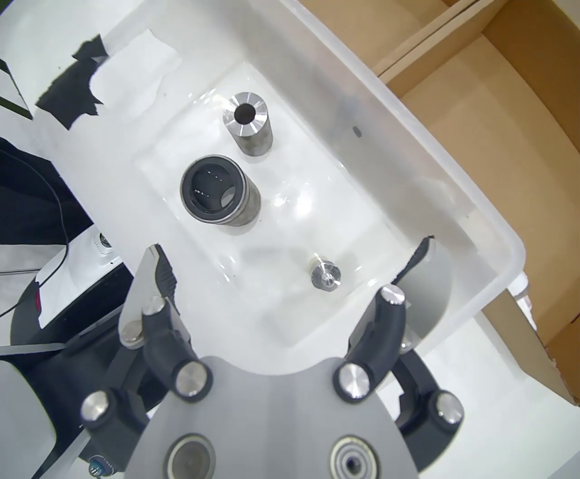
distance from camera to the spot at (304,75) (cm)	17.1
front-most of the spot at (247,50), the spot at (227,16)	spot at (227,16)
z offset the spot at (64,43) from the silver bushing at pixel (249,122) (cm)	5.7
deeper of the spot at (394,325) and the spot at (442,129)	spot at (442,129)
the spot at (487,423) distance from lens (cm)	21.3
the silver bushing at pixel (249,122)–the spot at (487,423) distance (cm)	40.8
